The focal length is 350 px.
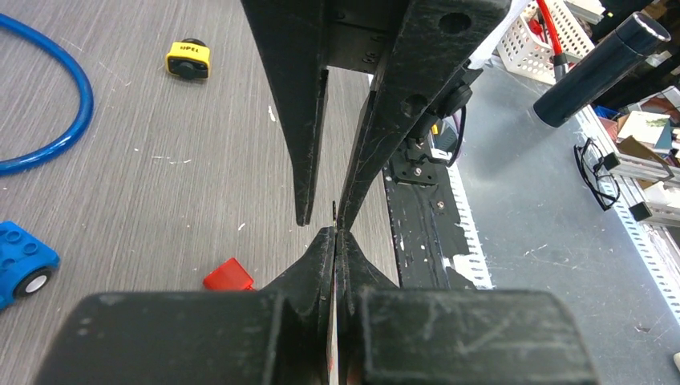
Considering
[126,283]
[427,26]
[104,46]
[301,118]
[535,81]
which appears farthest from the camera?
[535,81]

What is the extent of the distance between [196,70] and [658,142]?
8.325ft

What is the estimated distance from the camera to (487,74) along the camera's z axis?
0.71m

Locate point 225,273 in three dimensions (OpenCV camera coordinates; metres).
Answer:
(-0.102, 0.072, 0.310)

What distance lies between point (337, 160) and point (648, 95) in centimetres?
323.0

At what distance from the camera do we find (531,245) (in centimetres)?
49.1

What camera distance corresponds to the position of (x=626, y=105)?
264.8 cm

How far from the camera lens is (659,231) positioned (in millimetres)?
625

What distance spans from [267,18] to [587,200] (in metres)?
0.68

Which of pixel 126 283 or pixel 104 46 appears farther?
pixel 104 46

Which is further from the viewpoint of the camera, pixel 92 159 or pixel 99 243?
pixel 92 159

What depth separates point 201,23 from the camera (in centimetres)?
49.8

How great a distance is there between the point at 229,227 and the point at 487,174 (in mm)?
396

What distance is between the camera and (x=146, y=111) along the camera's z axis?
0.39 meters

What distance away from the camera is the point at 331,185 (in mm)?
428

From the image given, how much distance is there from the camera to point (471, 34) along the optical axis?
3.42 inches

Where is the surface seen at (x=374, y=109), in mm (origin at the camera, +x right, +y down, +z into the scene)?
(12, -28, 117)
